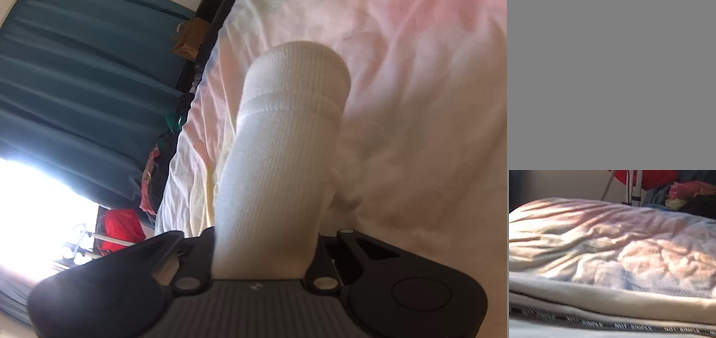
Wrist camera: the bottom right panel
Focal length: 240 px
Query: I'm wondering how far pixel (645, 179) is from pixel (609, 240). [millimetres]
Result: 971
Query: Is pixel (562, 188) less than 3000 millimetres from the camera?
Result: Yes.
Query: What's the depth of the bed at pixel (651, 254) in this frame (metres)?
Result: 0.481
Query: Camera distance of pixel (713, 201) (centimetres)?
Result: 114.6
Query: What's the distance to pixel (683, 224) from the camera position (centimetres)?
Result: 65.1
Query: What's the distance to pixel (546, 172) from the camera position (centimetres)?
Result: 176.9
